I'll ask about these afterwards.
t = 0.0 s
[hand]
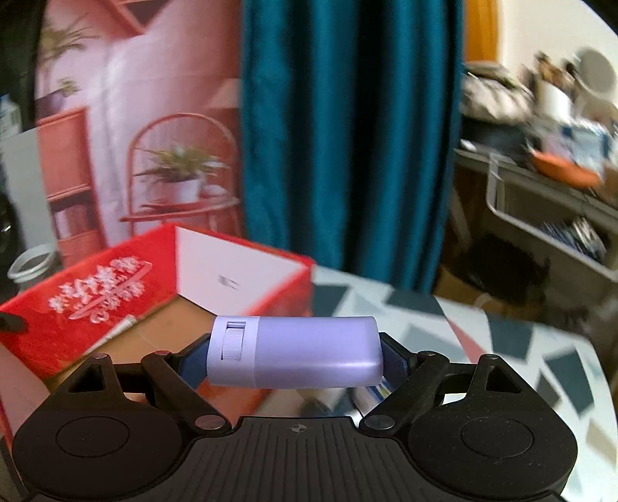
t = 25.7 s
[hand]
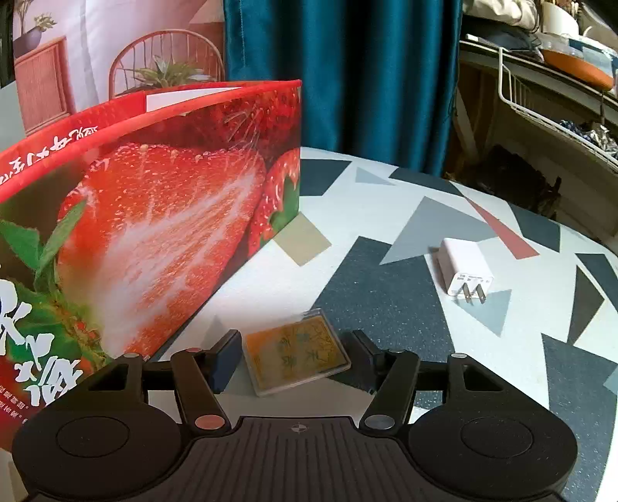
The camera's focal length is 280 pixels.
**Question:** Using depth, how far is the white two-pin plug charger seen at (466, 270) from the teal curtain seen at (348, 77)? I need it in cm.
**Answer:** 40 cm.

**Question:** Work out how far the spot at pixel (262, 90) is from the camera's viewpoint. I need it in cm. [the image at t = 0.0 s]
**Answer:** 44 cm.

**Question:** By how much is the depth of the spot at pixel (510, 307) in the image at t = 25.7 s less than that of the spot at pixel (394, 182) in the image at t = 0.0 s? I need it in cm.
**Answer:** 30 cm.

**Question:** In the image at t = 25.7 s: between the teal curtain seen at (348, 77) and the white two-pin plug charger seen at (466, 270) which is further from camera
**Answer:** The teal curtain.

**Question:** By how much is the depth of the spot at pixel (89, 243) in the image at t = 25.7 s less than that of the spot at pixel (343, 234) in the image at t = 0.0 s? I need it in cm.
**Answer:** 46 cm.

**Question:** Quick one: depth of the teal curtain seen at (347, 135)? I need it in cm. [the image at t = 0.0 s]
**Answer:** 47 cm.

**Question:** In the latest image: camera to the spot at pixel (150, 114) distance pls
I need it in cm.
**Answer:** 11 cm.

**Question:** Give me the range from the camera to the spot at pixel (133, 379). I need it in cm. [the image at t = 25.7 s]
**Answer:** 7 cm.

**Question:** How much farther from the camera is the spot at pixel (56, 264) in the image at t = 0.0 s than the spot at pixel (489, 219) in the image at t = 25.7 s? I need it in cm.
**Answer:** 97 cm.

